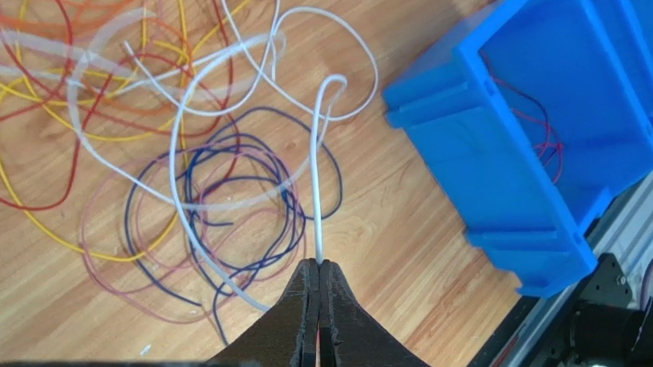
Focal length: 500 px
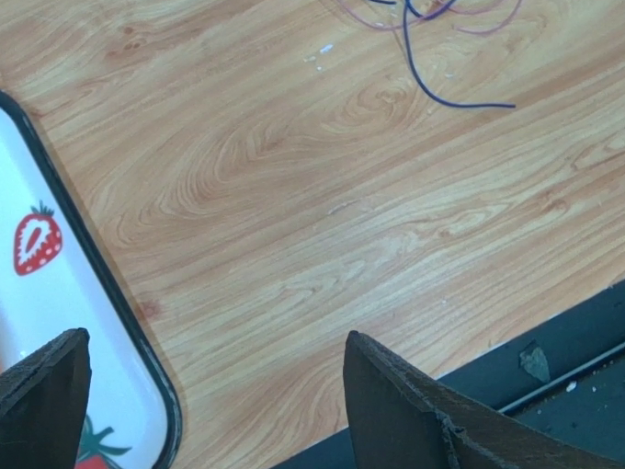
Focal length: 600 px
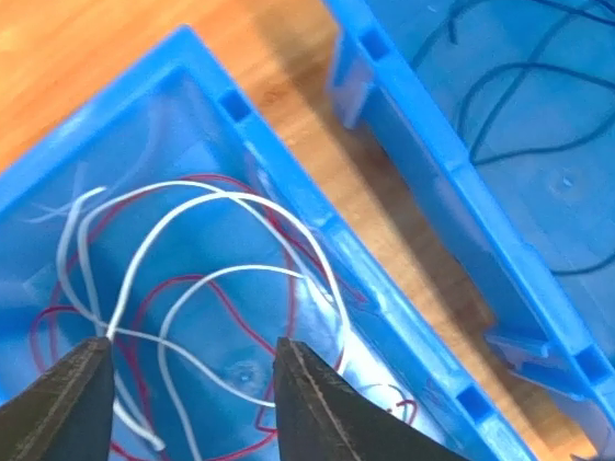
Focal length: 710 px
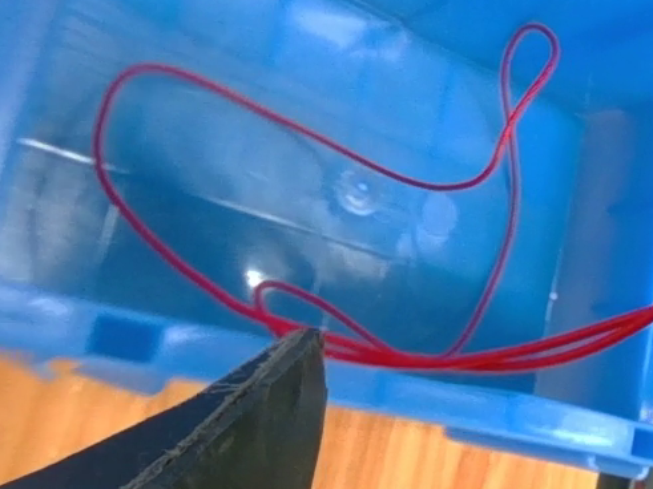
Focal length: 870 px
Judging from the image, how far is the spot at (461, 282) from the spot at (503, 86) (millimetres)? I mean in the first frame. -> 200
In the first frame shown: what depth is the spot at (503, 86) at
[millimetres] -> 500
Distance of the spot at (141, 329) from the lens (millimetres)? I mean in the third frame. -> 358
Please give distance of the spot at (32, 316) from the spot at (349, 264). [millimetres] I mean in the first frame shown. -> 223
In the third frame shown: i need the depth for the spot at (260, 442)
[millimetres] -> 356
